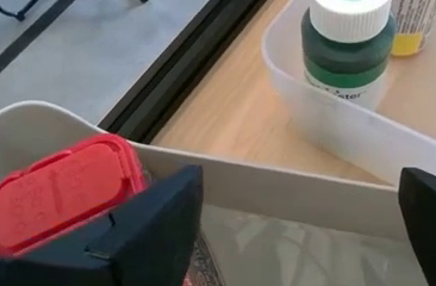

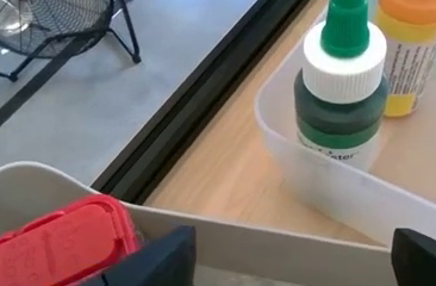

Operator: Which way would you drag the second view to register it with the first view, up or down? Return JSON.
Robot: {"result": "up"}
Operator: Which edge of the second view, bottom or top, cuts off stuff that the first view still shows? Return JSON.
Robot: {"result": "bottom"}
